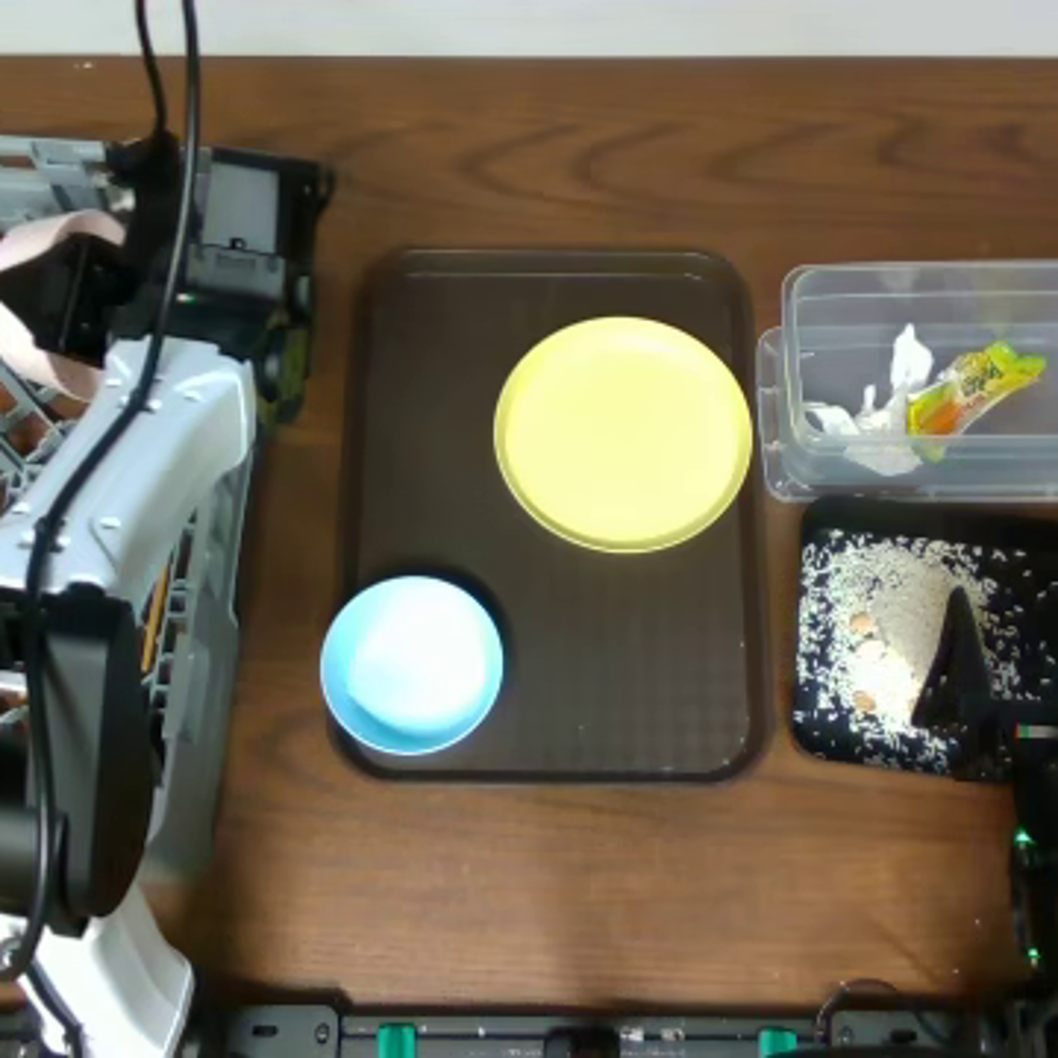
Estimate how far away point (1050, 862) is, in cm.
67.6
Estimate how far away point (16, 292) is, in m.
0.789
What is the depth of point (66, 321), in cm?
71.7
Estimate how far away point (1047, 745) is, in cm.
68.8
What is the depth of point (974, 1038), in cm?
70.0
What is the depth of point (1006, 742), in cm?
68.7
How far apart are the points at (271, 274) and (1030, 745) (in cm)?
45.5
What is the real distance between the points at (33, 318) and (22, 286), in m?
0.034
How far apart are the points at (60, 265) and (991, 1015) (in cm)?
65.6
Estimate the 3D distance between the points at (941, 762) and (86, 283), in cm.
53.1
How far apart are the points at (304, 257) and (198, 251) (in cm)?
5.7
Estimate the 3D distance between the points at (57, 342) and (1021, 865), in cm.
57.4
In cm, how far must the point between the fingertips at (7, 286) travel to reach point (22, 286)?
1.6
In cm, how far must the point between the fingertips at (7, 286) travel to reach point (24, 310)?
3.3
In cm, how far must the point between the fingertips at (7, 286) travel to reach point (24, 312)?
3.5
